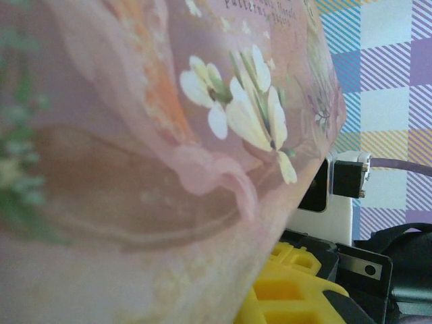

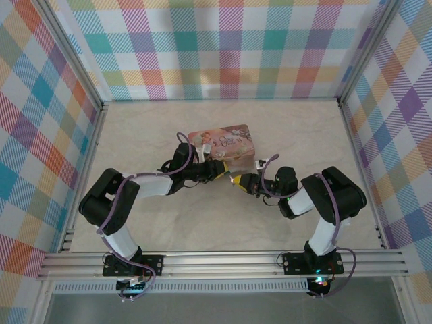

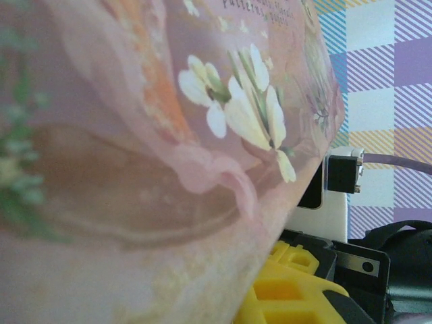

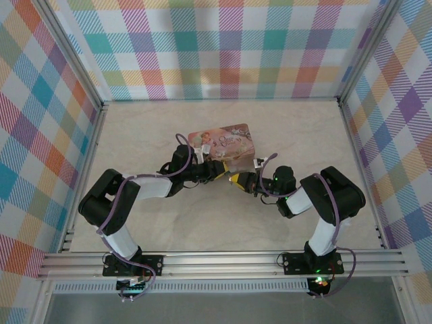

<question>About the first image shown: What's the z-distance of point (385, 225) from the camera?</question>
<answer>It's 597 mm away.</answer>
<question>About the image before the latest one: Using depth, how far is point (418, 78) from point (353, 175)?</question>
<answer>Best guess: 529 mm.</answer>
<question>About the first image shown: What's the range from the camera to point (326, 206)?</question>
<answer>Estimated at 171 mm.</answer>
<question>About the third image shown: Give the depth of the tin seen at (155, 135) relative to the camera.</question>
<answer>Depth: 50 mm.</answer>
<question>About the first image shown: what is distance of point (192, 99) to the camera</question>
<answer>Approximately 57 mm.</answer>
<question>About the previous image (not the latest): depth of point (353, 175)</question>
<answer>160 mm or so.</answer>
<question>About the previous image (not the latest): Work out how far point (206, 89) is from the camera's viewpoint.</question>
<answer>I'd say 58 mm.</answer>
